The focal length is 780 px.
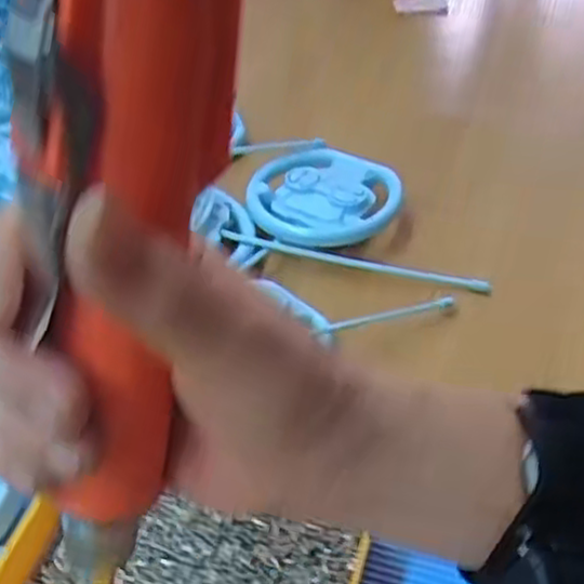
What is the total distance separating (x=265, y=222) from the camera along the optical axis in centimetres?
54.1

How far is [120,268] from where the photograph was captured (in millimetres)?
163

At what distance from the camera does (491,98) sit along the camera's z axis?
1086mm

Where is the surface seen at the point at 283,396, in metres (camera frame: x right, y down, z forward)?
(-0.002, 0.029, 0.209)

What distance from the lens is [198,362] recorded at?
0.192m

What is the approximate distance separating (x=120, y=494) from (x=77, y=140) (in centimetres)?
9.8

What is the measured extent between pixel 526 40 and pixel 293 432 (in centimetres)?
88.2

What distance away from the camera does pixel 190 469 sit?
225 mm

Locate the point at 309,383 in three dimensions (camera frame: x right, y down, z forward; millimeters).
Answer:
(5, 26, 215)

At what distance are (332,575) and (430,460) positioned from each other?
3.87 inches

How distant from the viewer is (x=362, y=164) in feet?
1.922

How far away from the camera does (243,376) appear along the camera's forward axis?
0.651 ft

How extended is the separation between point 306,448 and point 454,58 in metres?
0.862

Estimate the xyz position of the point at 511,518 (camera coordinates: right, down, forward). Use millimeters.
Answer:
(73, 76, 253)

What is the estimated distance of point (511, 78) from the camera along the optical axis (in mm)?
1048

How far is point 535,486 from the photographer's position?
253 millimetres

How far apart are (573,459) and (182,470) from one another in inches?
5.40
